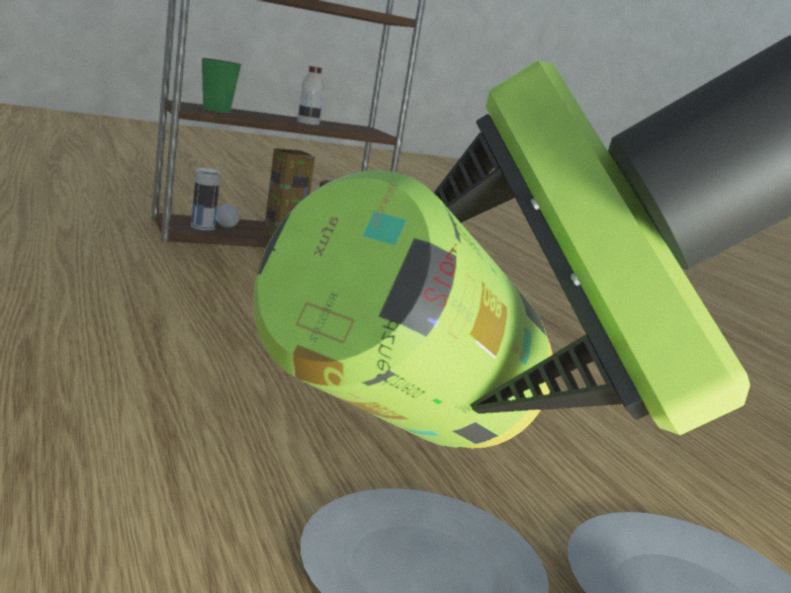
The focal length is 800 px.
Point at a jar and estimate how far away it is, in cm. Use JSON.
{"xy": [395, 309], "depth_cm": 23.4}
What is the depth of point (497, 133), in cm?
30.4
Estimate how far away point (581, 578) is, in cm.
75.8
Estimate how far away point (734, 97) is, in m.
0.25
